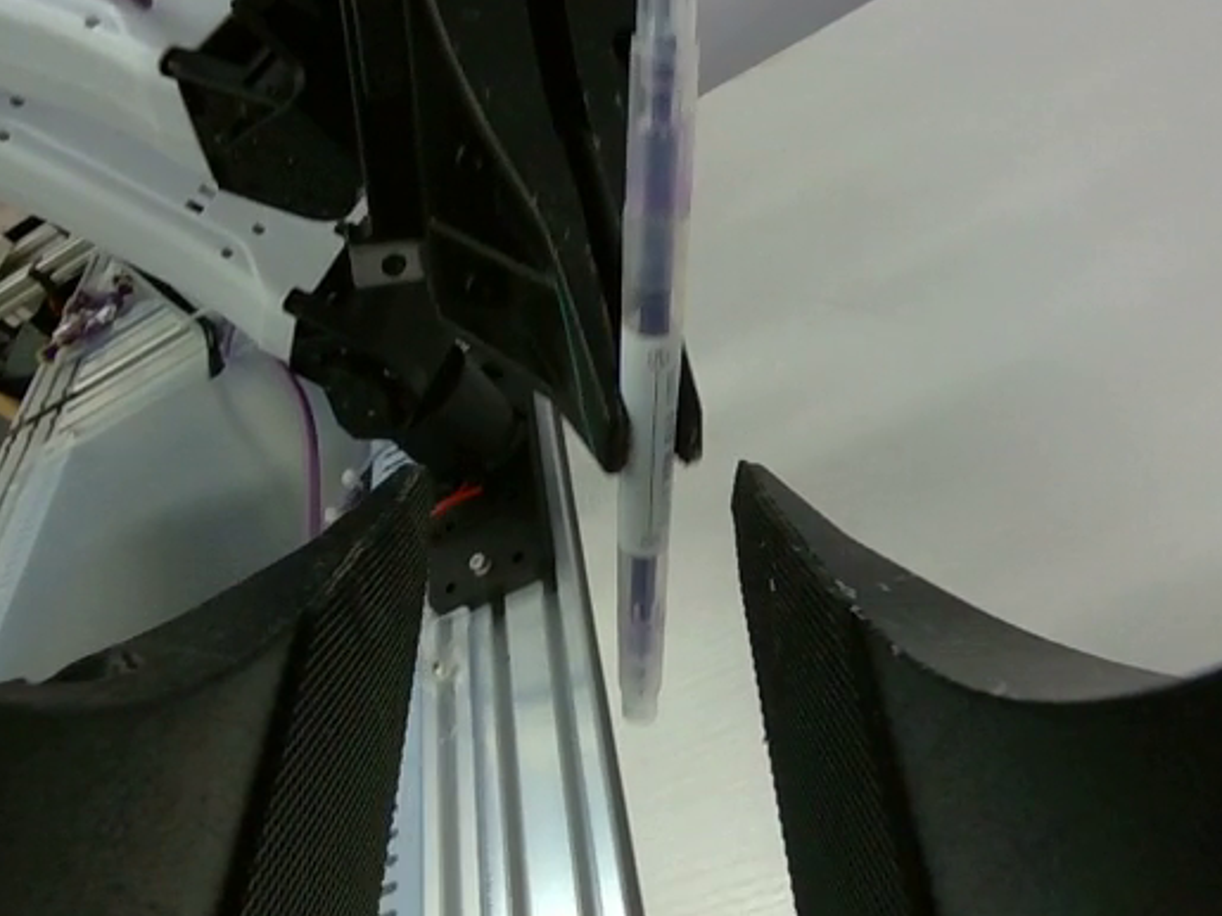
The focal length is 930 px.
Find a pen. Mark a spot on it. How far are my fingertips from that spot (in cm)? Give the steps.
Where the fingertips would meet: at (581, 490), depth ≈ 14.9 cm
Pen: at (653, 186), depth ≈ 14.5 cm
Ahead = object depth - fingertip depth = 14.5 - 14.9 = -0.4 cm
Right of the fingertips ≈ 1.1 cm
Down from the fingertips ≈ -4.8 cm
Straight-line distance = sqrt(ahead^2 + right^2 + down^2) = sqrt((-0.4)^2 + 1.1^2 + (-4.8)^2) = 4.9 cm
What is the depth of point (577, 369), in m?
0.17
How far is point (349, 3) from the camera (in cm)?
19.1
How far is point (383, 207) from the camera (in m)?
0.21
